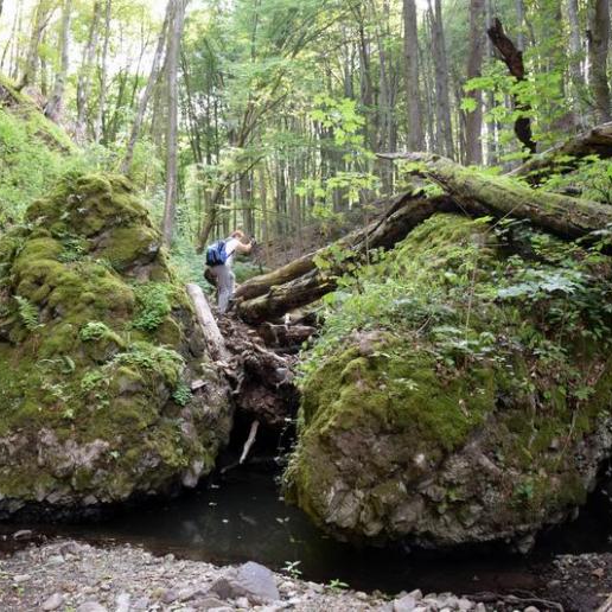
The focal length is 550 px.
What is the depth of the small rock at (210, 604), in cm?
397.3
